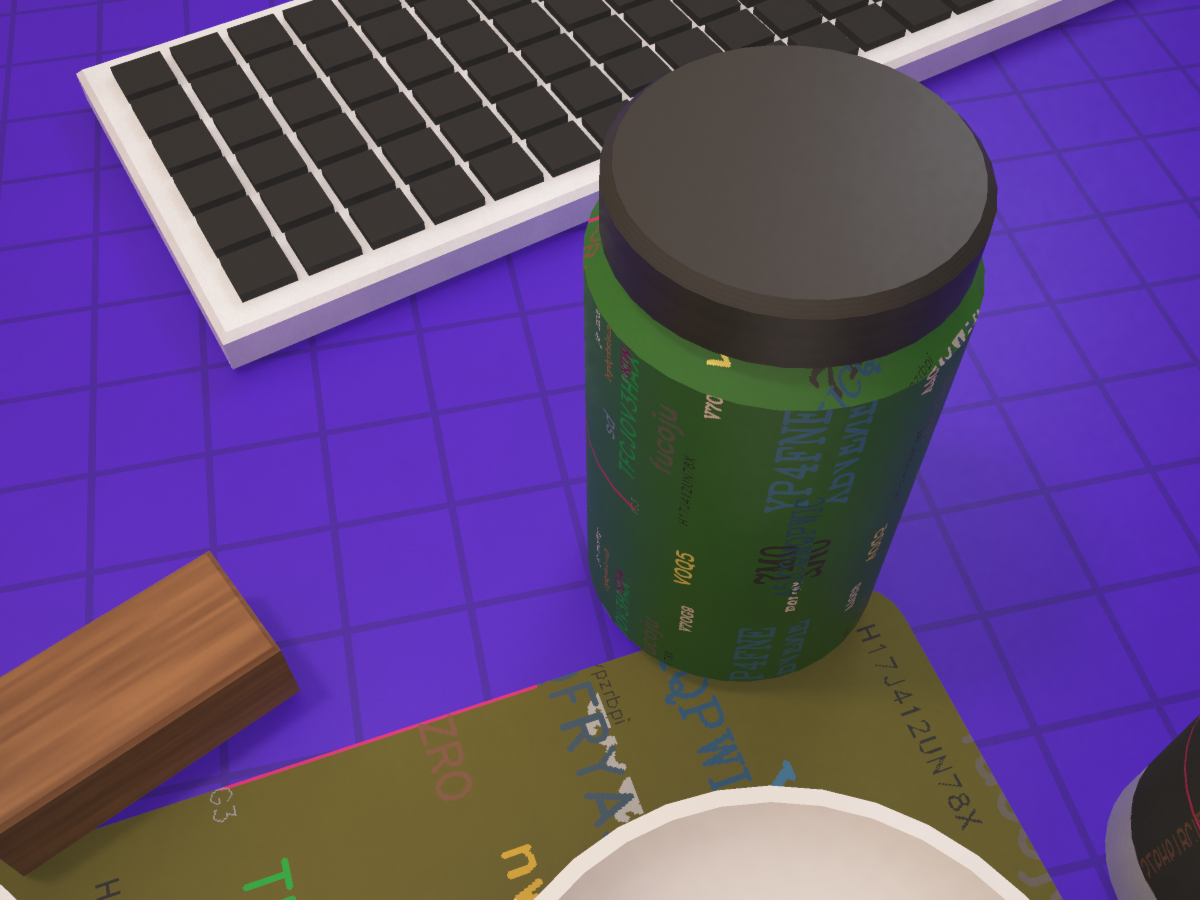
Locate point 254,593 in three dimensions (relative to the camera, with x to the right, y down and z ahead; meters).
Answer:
(-0.082, 0.034, 0.286)

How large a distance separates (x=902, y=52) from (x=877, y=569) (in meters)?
0.203

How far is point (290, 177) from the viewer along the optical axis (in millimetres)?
348

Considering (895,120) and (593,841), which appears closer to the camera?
(895,120)

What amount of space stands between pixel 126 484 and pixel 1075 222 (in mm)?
277

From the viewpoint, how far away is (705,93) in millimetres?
198

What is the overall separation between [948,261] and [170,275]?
244mm

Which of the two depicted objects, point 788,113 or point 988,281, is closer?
point 788,113

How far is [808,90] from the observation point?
0.650ft

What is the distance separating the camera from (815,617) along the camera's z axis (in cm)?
24.6

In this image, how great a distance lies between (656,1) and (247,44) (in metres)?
0.132

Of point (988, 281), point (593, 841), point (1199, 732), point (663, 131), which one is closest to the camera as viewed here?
point (663, 131)

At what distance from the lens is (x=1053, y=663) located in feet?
0.905

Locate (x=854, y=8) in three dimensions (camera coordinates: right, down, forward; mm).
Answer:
(83, -145, 394)

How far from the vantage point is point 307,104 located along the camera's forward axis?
36.3 cm

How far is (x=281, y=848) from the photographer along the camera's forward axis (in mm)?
250

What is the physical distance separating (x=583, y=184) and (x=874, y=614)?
14.9cm

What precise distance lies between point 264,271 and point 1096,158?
25.4 centimetres

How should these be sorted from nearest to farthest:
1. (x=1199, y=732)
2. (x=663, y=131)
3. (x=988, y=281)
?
(x=663, y=131) → (x=1199, y=732) → (x=988, y=281)

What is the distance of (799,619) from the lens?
245 mm

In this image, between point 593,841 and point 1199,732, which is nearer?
point 1199,732

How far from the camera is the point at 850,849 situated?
0.221 m

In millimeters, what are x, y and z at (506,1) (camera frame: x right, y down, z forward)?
(-31, -146, 393)
